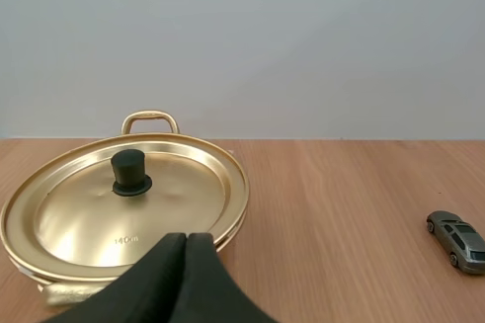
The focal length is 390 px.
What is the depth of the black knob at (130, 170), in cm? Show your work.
Real size ≈ 3.2 cm
Edge pixels: (129, 149), (133, 195)
Size in pixels = √((133 − 129)² + (195 − 149)²) = 46 px
Depth = focal length × real size ÷ size in pixels = 390 × 3.2 ÷ 46 = 27.1 cm
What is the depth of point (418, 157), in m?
0.458
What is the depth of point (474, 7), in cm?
41.5
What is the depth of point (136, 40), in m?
0.445
